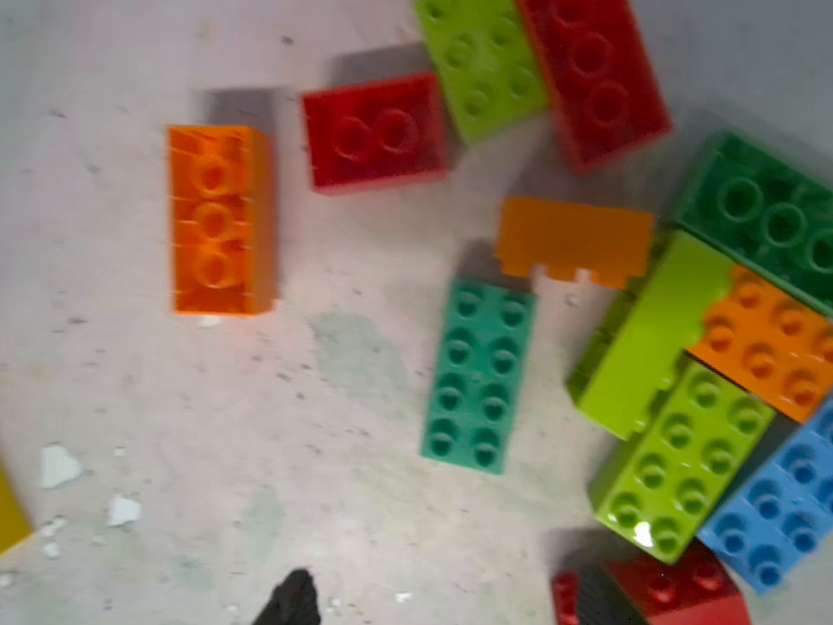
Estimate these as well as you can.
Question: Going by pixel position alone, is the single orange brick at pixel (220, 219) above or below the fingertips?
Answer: above

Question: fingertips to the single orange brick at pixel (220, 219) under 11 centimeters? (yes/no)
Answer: no

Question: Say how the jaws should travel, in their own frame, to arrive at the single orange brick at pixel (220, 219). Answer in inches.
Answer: left by 3.4 inches / up by 0.9 inches / forward by 5.0 inches

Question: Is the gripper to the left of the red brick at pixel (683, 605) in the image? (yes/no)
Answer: yes

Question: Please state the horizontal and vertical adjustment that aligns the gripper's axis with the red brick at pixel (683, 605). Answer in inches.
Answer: right by 3.3 inches / down by 3.2 inches

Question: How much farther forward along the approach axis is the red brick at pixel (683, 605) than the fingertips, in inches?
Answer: approx. 2.0 inches

